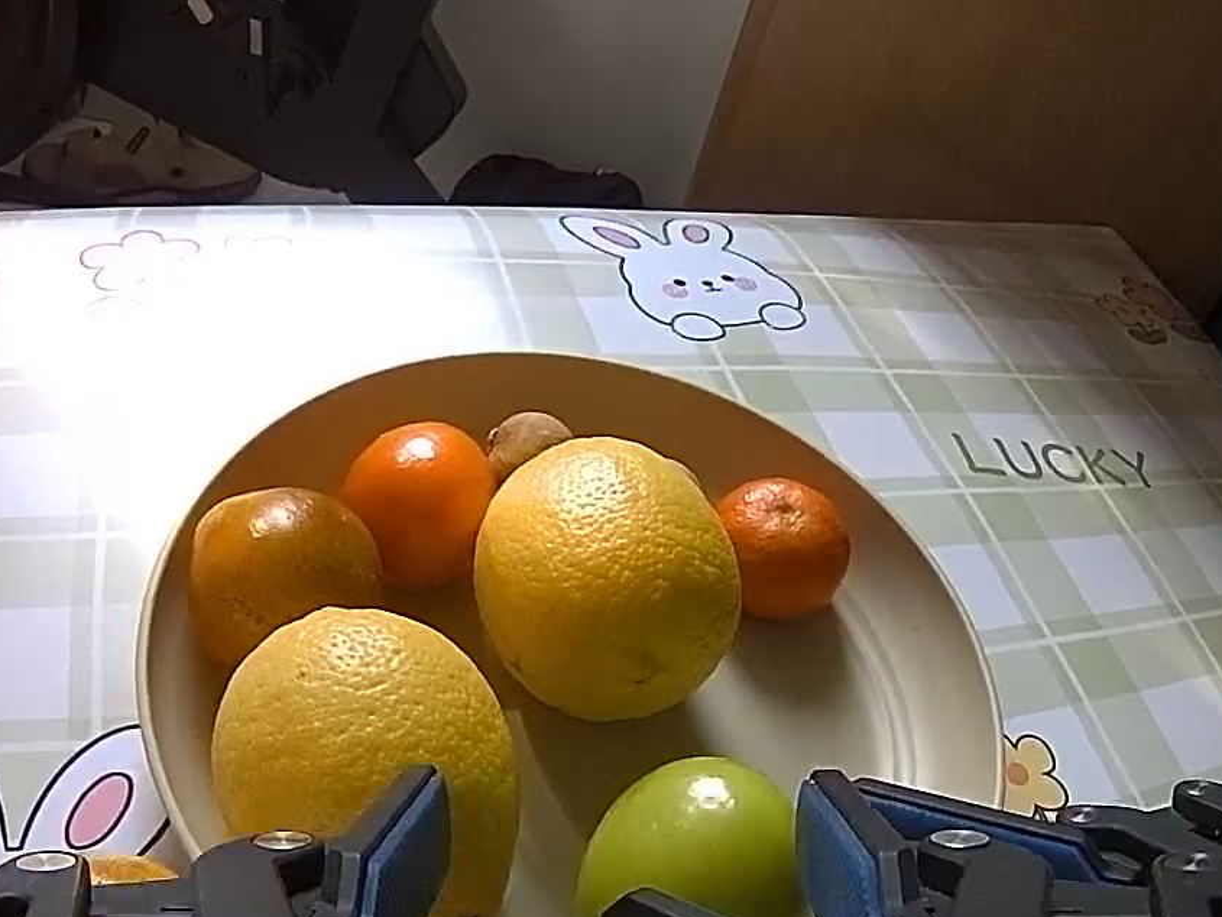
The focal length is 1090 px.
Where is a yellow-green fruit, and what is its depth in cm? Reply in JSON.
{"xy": [603, 573], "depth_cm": 20.5}
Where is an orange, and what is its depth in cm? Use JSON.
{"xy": [787, 534], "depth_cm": 25.6}
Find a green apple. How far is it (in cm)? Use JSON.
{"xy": [699, 828], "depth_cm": 18.3}
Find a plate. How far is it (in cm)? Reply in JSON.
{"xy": [875, 684], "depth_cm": 26.3}
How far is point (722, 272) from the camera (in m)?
0.391
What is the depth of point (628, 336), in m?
0.347
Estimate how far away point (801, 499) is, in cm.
26.3
